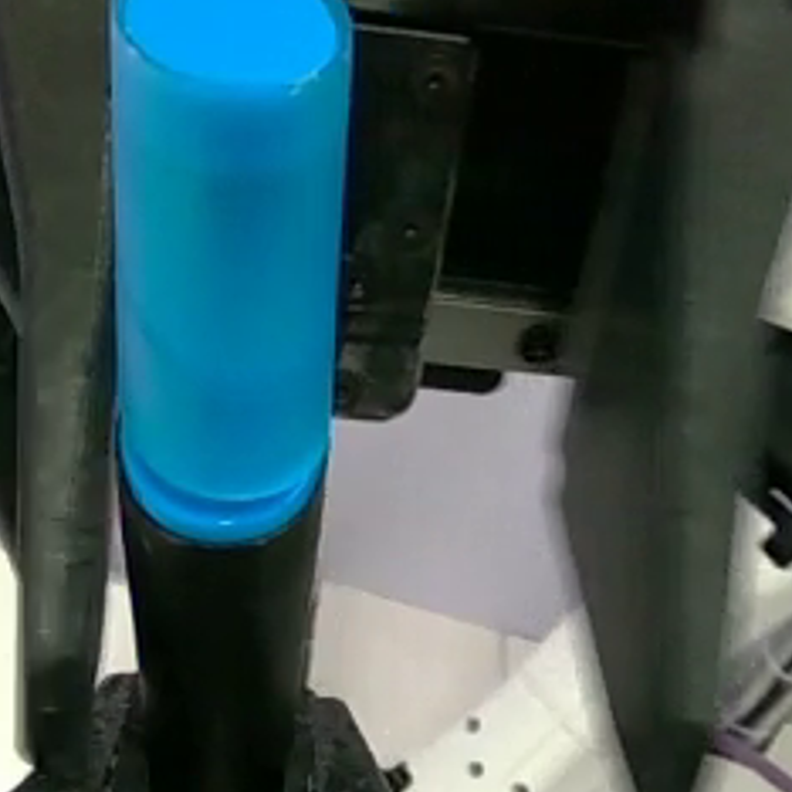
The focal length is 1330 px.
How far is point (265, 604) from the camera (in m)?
0.11
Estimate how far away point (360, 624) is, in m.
0.87
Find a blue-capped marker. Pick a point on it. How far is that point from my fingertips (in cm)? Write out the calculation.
Where the fingertips would meet: pixel (226, 719), depth ≈ 14.9 cm
Blue-capped marker: pixel (225, 35), depth ≈ 8.0 cm
Forward = object depth - fingertip depth = 8.0 - 14.9 = -6.9 cm
Right of the fingertips ≈ 0.3 cm
Down from the fingertips ≈ -4.9 cm
Total distance = √(forward² + right² + down²) = √((-6.9)² + 0.3² + (-4.9)²) = 8.5 cm
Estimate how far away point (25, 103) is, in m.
0.12
